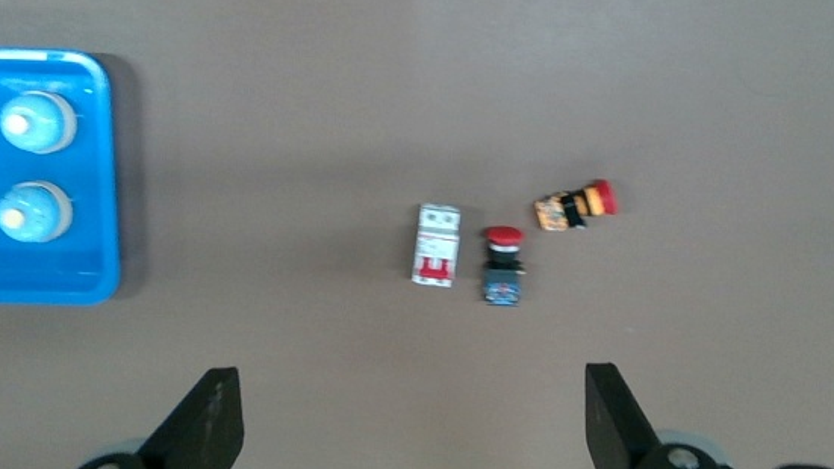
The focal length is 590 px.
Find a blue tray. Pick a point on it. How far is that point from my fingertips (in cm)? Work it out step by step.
Where the fingertips would meet: pixel (413, 375), depth ~ 16.4 cm
Blue tray: pixel (70, 270), depth ~ 63.0 cm
Ahead = object depth - fingertip depth = 63.0 - 16.4 = 46.6 cm
Right of the fingertips ~ -40.4 cm
Down from the fingertips ~ 5.7 cm
Distance = sqrt(ahead**2 + right**2 + down**2) = sqrt(46.6**2 + (-40.4)**2 + 5.7**2) = 61.9 cm
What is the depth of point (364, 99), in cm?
60.7
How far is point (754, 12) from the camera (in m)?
0.591
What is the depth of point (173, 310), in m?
0.640
